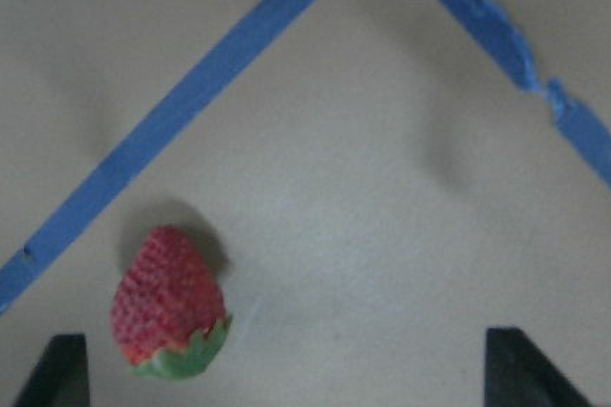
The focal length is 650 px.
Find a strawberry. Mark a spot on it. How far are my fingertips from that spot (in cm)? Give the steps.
Where the fingertips would meet: at (281, 346), depth ≈ 16.0 cm
Strawberry: at (169, 316), depth ≈ 16.6 cm
Ahead = object depth - fingertip depth = 16.6 - 16.0 = 0.6 cm
Right of the fingertips ≈ -2.8 cm
Down from the fingertips ≈ -0.6 cm
Straight-line distance = √(ahead² + right² + down²) = √(0.6² + (-2.8)² + (-0.6)²) = 2.9 cm
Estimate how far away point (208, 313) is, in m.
0.171
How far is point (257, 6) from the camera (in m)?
0.166
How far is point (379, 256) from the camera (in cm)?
18.5
